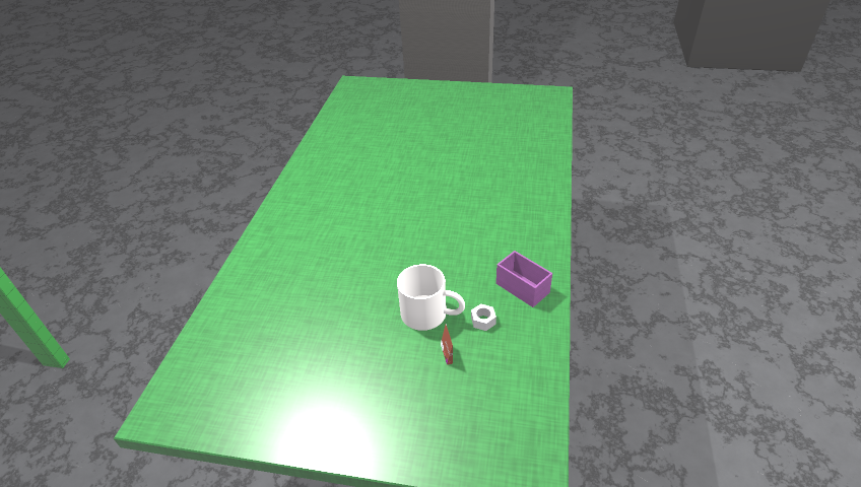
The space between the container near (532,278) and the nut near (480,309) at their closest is 2.4 inches.
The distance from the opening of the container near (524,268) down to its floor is 1.9 inches.
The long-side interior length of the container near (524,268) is 3.1 inches.
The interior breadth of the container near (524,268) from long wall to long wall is 1.7 inches.
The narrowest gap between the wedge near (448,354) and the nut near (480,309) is 2.2 inches.
